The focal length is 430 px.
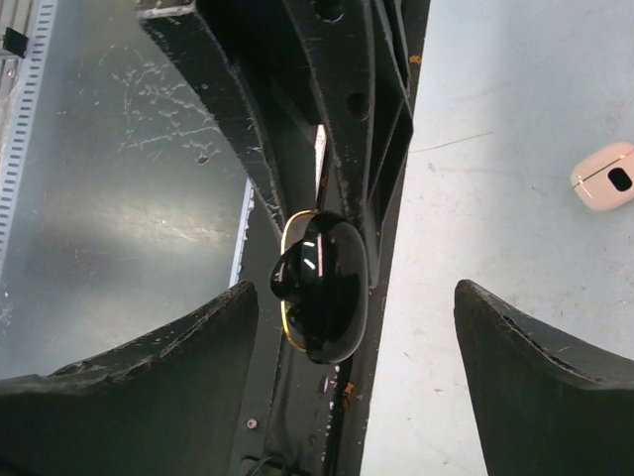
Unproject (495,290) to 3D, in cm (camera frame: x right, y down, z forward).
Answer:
(15.1, 4.4, 34.6)

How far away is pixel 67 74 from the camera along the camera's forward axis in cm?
57.6

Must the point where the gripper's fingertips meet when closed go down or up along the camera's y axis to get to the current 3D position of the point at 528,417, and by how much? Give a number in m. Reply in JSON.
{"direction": "down", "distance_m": 0.018}

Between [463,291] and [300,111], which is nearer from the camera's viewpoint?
[463,291]

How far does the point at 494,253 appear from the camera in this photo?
350 millimetres

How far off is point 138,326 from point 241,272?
14.1 centimetres

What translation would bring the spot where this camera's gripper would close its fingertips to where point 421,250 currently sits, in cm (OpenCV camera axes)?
(8.1, -0.7, 22.6)

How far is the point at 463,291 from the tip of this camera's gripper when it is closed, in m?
0.037

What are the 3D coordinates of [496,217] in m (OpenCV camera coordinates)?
(0.154, -0.017, 0.352)

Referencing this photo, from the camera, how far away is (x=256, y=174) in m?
0.162

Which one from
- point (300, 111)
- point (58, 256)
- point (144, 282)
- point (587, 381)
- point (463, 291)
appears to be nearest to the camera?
point (587, 381)

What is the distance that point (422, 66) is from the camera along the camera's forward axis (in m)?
0.393

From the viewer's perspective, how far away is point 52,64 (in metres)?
0.589

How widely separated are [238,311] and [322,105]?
7.0 centimetres

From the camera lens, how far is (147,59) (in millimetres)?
525

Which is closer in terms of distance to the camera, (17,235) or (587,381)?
(587,381)

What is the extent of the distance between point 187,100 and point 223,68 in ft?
1.274

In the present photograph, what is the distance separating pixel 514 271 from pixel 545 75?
0.561 ft

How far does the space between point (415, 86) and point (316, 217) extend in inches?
11.62

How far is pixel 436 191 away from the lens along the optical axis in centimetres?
37.5

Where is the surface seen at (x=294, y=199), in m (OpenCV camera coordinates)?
(-0.008, -0.015, 0.172)

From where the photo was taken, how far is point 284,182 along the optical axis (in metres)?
0.166

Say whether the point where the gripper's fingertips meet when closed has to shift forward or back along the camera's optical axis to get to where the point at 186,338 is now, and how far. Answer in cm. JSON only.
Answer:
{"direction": "back", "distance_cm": 5.2}

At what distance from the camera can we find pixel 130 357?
0.087 meters

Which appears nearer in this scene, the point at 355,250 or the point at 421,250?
the point at 355,250

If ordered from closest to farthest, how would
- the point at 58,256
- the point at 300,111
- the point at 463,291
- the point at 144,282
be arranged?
1. the point at 463,291
2. the point at 300,111
3. the point at 144,282
4. the point at 58,256

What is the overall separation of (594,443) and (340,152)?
11.3 cm
